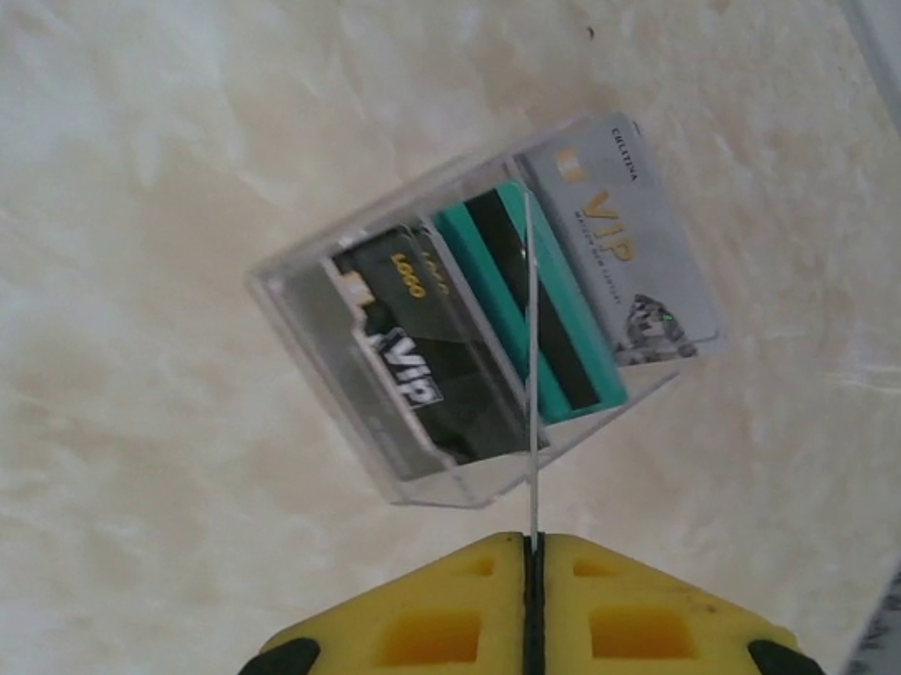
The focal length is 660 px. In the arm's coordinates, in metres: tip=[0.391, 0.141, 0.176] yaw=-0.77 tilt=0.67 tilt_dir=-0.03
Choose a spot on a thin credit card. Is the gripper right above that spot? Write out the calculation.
Thin credit card: pixel (423, 331)
Where the gripper would land: (301, 411)
Gap right in the picture ~ 0.032 m
Gap up in the picture ~ 0.030 m
Picture right, in the arm's axes = (cos(yaw), sin(yaw)) = (cos(-0.77), sin(-0.77)) = (0.718, -0.696)
Picture up, in the arm's axes = (-sin(yaw), cos(yaw)) = (0.696, 0.718)
Move = gap right * picture right + gap up * picture up = 0.032 * (0.718, -0.696) + 0.030 * (0.696, 0.718) = (0.044, -0.001) m
New position = tip + move = (0.391, 0.141) + (0.044, -0.001) = (0.435, 0.140) m
Distance to move = sqrt(0.044**2 + (-0.001)**2) = 0.044 m
Lined up (within 0.02 m)? 0.044 >= 0.02, so no
